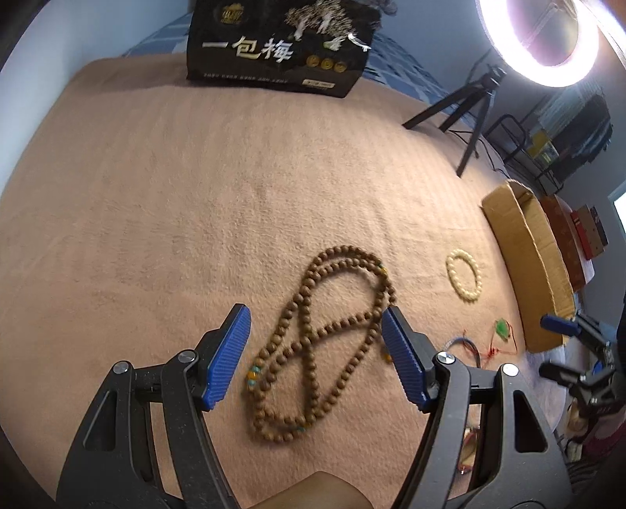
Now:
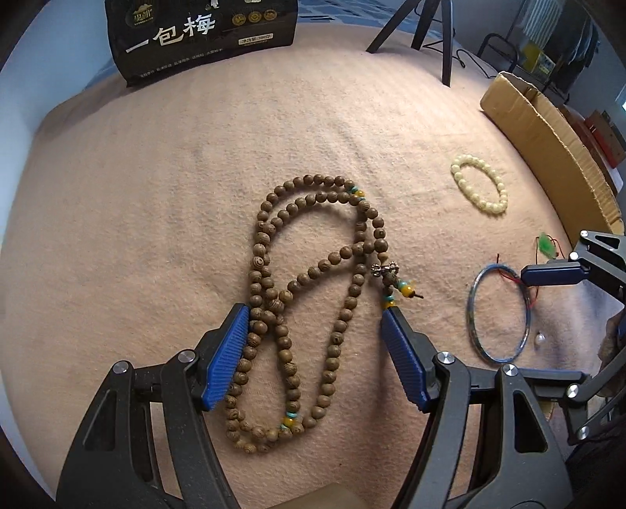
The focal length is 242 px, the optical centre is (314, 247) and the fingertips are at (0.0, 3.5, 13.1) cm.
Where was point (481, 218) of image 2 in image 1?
[458, 302]
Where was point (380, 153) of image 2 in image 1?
[401, 238]
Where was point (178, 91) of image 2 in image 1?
[240, 110]
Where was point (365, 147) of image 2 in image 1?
[392, 230]
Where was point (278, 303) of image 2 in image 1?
[313, 337]
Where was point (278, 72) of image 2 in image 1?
[333, 130]
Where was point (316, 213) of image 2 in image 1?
[351, 276]
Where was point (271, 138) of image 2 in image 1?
[324, 201]
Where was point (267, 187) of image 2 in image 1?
[319, 247]
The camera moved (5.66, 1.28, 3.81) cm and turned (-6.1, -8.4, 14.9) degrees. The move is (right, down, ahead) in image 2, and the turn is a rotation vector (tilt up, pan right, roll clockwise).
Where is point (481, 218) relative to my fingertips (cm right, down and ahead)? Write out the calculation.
Match in image 1: (458, 302)
Lens distortion: too large to triangulate
Estimated depth ≈ 14.9 cm
Right of the camera ≈ 12.6 cm
Down from the camera ≈ -2.2 cm
Offset = (right, down, depth) - fingertips = (12.6, -2.2, 14.9) - (0.0, 3.5, 13.1) = (12.6, -5.7, 1.8) cm
Is that point where the fingertips would close? no
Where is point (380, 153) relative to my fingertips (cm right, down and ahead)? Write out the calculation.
Match in image 1: (401, 238)
Lens distortion: small
With the camera's turn undone = (401, 238) rotated by (6.1, 8.4, -14.9) degrees = (436, 182)
Disparity in x = 436 - 380 = 56 px
Pixels from centre = 436 - 314 = 122 px
Depth = (focal length · move right - pixels from centre · move ahead) / disparity = (242 · 5.66 - 122 · 3.81) / 56 = (1369.72 - 464.82) / 56 = 904.9 / 56 = 16.2 cm
Right of the camera ≈ 4.9 cm
Down from the camera ≈ -6.8 cm
Offset = (right, down, depth) - fingertips = (4.9, -6.8, 16.2) - (0.0, 3.5, 13.1) = (4.9, -10.3, 3.1) cm
Is that point where the fingertips would close? no
